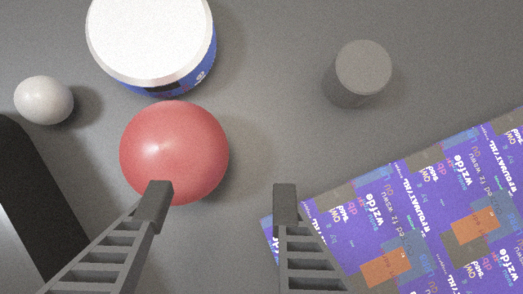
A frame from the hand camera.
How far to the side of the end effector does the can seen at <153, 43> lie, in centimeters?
Left 5.8 cm
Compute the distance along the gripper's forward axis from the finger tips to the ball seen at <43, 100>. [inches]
Approx. 3.1 in
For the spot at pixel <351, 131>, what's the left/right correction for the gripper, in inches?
Right 3.3 in
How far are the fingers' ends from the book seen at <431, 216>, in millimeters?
Approx. 171 mm
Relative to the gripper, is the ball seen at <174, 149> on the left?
Yes
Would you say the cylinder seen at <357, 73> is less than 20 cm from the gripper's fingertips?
Yes
